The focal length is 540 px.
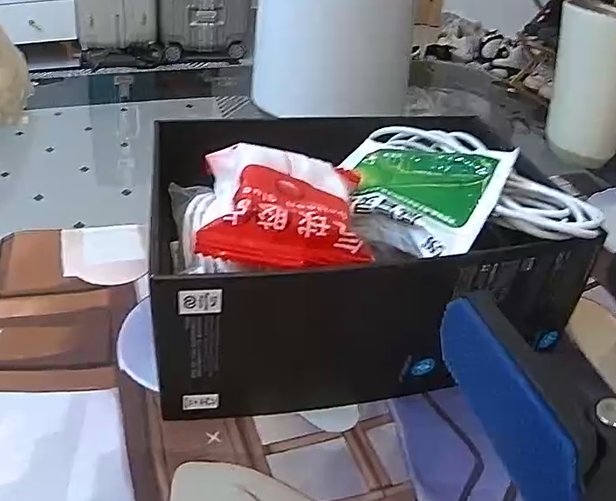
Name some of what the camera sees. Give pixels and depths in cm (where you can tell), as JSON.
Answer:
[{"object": "coiled white cable", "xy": [538, 203]}, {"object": "white tumbler", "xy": [599, 84], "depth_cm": 37.3}, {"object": "red-and-white plastic packet", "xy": [283, 225], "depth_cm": 16.8}, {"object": "black cardboard box", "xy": [310, 339], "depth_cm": 17.5}, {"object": "green-and-white packet", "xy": [433, 185], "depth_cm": 21.2}]

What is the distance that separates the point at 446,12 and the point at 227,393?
2.895 m

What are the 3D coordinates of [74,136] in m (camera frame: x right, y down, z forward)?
(-0.179, -0.084, 0.378)

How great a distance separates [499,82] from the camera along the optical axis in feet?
1.961

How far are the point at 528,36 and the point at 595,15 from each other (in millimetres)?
1708

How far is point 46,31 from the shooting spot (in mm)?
1679

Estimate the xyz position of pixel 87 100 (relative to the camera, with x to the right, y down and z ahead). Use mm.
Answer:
(-196, -131, 438)

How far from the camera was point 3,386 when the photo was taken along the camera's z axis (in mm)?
186

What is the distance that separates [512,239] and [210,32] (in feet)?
6.062

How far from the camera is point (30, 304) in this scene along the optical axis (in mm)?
223

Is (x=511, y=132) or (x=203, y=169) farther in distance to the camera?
(x=511, y=132)

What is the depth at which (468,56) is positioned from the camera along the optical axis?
79.83 inches

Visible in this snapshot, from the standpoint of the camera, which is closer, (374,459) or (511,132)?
(374,459)

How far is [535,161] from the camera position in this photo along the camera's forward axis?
42.8cm

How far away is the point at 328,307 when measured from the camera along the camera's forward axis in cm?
16.8

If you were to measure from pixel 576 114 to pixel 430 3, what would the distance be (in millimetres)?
2590

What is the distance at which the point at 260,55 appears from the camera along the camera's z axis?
441 millimetres

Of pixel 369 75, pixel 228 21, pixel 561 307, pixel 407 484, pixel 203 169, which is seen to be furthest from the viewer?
pixel 228 21
